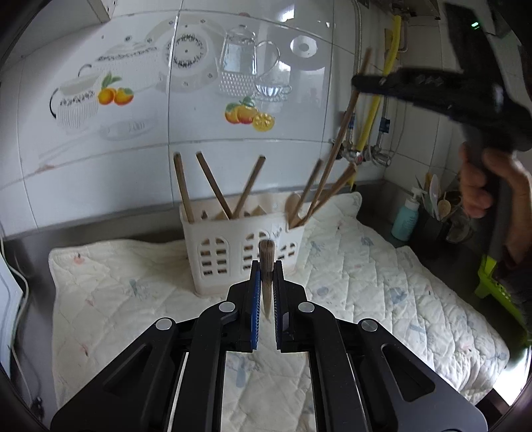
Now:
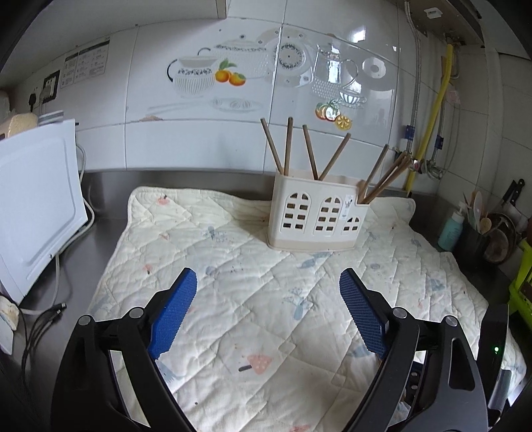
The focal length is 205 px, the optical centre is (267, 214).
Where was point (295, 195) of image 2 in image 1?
[207, 242]
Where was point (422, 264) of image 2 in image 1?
[377, 270]
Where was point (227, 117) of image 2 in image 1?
[118, 147]
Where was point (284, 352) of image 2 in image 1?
[236, 423]
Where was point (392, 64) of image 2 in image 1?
[325, 41]
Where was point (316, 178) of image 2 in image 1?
[229, 216]
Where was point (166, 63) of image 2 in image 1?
[49, 96]
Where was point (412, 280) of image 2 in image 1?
[368, 297]
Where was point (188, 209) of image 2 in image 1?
[105, 264]
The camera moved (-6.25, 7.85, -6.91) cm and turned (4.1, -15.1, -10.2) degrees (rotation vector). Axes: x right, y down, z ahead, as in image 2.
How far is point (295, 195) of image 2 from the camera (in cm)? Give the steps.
Match in image 1: (207, 242)
Lens distortion: small
Without the rotation = (207, 242) rotated by (-4.1, 15.1, 10.2) degrees = (257, 250)
Parallax in y = 250 - 195 = 55 px
Pixels from centre = 250 - 214 = 36 px
Depth = (focal length * move down - pixels from centre * move ahead) / parallax = (205 * 7.85 - 36 * (-6.91)) / 55 = (1609.25 - (-248.76)) / 55 = 1858.01 / 55 = 33.8 cm
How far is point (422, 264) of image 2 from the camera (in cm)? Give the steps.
Match in image 1: (377, 270)
Lens distortion: too large to triangulate
Depth ~ 37.5 cm
